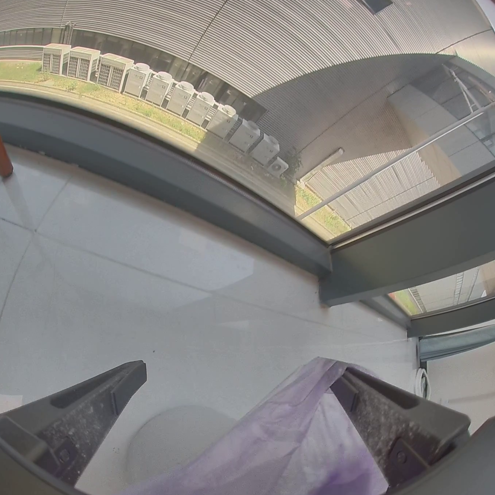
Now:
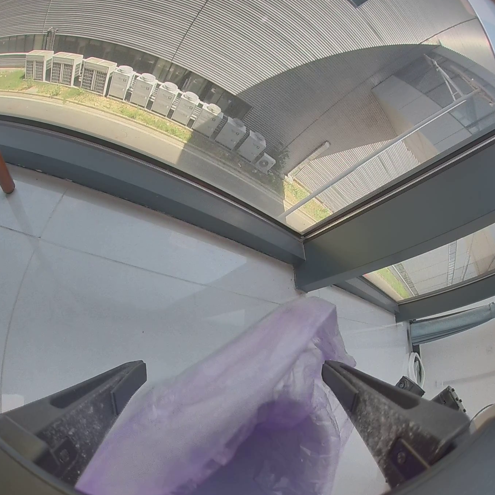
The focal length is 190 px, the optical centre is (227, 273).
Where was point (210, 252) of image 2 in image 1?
[229, 256]
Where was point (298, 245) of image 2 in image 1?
[325, 255]
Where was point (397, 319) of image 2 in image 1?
[408, 335]
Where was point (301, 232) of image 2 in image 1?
[328, 241]
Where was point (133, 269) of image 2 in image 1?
[139, 271]
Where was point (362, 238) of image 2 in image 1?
[395, 251]
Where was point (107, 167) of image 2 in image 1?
[116, 149]
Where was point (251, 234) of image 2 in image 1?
[276, 238]
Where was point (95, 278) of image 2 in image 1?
[92, 279]
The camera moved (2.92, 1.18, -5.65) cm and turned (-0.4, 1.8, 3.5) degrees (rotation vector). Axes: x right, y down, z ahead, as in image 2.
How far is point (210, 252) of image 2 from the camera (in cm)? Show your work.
In image 1: (229, 256)
Lens distortion: small
With the camera's turn undone = (229, 256) rotated by (0.4, -1.8, -3.5) degrees = (222, 255)
Disparity in x = 222 - 210 = 12 px
Pixels from centre = 222 - 227 = -5 px
Depth = (focal length * move right - pixels from centre * move ahead) / disparity = (190 * 2.92 - (-5) * (-5.65)) / 12 = (554.8 - 28.25) / 12 = 526.55 / 12 = 43.9 cm
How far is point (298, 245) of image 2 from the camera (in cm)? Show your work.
In image 1: (325, 255)
Lens distortion: too large to triangulate
Depth by eye: about 57.1 cm
